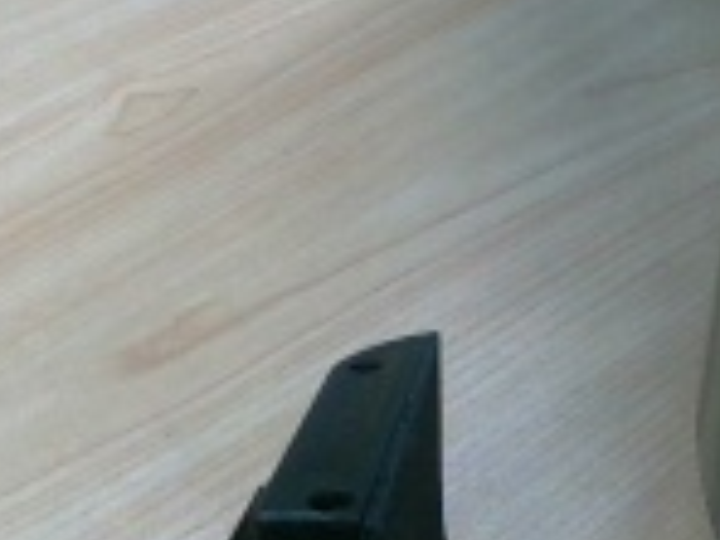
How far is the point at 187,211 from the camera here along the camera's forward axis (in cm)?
22.2

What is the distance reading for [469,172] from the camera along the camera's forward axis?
22.5 cm

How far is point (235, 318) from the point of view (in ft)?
0.665

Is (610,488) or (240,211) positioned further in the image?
(240,211)

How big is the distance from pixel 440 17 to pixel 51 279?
110mm

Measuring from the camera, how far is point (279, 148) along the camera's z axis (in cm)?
23.2

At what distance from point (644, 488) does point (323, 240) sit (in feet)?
0.266

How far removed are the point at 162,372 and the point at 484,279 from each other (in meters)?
0.062

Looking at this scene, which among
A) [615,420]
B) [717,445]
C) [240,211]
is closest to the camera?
[717,445]

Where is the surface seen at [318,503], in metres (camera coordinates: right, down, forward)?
(-0.003, 0.017, 0.079)

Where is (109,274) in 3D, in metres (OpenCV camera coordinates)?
(-0.046, 0.002, 0.212)

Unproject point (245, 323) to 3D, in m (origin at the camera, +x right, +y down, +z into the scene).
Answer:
(-0.020, 0.010, 0.202)

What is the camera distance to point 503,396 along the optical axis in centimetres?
18.6

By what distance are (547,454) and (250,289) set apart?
0.066 metres

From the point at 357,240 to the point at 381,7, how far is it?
7.5cm

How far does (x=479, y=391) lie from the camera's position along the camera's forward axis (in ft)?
0.614

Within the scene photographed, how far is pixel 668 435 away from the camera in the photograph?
178 millimetres

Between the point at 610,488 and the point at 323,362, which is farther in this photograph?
the point at 323,362

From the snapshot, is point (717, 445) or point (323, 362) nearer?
point (717, 445)

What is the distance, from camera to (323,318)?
0.201m

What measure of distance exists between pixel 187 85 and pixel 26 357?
0.251 ft

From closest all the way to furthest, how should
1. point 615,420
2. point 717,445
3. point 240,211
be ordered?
1. point 717,445
2. point 615,420
3. point 240,211

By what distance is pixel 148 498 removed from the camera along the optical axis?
0.179m
